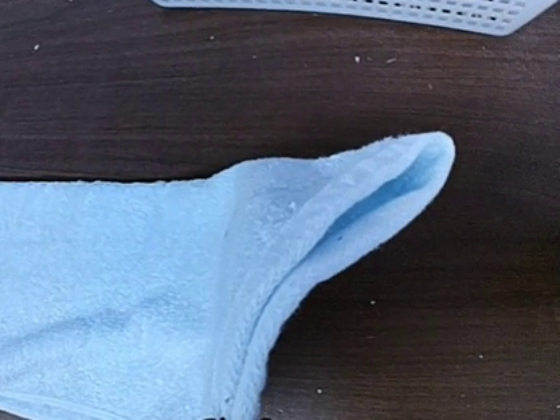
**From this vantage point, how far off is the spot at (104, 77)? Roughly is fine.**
32 cm

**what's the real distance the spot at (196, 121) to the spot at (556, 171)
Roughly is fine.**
25 cm

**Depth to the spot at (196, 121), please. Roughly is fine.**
30 cm

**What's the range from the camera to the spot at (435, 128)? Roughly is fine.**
28 cm

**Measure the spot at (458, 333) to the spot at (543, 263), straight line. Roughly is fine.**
7 cm

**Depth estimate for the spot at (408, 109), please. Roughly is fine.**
29 cm

